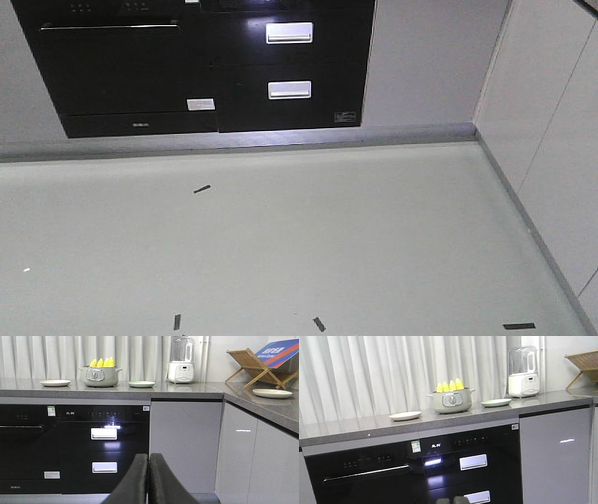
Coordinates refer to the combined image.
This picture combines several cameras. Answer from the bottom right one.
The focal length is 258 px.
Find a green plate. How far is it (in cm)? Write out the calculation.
Position in the image: (496, 402)
Endpoints: (482, 404), (510, 402)
Size in pixels = √((510 − 482)² + (404 − 402)²) = 28 px
Real size ≈ 17.5 cm
Distance = focal length × real size ÷ size in pixels = 258 × 17.5 ÷ 28 = 161.2 cm
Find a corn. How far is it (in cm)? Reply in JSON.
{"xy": [451, 385], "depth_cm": 168.7}
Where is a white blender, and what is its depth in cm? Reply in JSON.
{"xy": [523, 371], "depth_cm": 198.2}
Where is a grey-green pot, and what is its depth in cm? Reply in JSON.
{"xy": [452, 401], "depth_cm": 151.0}
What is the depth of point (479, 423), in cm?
147.0
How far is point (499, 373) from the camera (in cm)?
206.4
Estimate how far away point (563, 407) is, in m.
1.541
